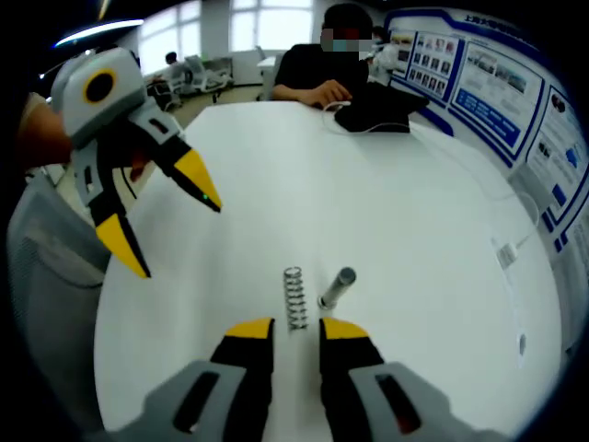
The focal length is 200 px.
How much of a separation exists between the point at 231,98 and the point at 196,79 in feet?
3.68

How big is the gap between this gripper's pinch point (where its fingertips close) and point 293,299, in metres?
0.03

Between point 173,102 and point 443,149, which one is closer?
point 443,149

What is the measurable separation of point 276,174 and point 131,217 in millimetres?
212

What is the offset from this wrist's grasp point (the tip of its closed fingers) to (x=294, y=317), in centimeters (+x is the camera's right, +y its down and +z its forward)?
(-0.6, 0.8, 1.7)

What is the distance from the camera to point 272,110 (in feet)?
1.35

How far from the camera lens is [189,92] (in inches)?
110.16

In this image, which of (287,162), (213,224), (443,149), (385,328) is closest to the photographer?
(385,328)

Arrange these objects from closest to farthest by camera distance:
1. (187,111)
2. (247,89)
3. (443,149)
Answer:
(443,149) < (187,111) < (247,89)

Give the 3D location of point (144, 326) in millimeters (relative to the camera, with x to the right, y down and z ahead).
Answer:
(-140, 90, 118)

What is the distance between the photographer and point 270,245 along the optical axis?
18.4cm

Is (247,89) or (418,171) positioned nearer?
(418,171)

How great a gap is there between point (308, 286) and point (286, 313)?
0.03 meters

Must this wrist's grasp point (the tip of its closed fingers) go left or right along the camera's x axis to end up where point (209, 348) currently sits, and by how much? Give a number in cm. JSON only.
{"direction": "left", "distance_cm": 7.4}

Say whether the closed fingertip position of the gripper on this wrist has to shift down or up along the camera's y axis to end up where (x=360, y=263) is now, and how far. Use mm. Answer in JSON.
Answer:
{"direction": "up", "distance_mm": 27}

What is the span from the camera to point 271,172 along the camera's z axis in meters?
0.25

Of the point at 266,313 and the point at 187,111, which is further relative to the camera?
the point at 187,111

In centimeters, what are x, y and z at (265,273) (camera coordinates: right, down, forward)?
(-2.8, 4.0, 16.6)

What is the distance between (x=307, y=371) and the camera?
11.8 centimetres

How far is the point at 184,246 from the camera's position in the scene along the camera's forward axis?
0.571 ft

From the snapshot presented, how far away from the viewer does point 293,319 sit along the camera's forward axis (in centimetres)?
14.1

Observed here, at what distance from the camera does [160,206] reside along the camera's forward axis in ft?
0.67

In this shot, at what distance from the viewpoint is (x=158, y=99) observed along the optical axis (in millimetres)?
2196

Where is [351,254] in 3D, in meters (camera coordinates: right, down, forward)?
(0.053, 0.026, 0.185)

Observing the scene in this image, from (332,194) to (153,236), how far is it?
0.726 ft

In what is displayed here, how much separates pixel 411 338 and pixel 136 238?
31.1 centimetres

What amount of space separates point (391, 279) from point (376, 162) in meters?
0.21
